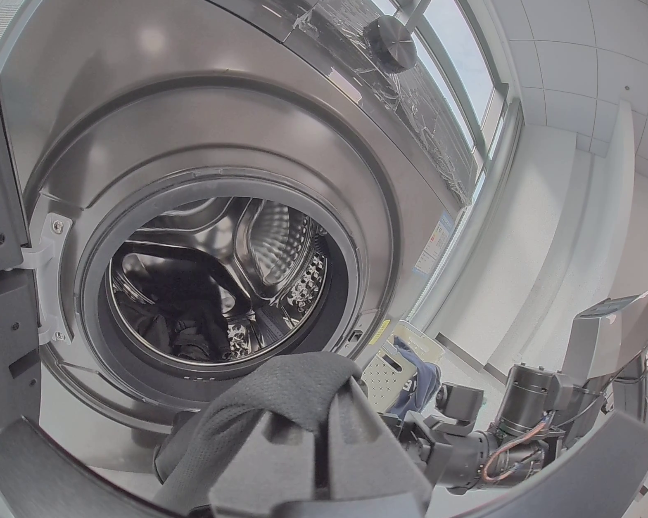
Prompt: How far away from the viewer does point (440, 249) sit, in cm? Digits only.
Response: 36.5

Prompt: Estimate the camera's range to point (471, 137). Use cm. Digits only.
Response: 164.9

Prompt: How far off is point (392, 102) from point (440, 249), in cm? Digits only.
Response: 27.3

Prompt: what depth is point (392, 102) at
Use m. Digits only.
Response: 0.178

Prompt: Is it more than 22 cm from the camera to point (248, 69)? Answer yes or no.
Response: no

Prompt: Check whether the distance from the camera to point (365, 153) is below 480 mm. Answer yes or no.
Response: yes

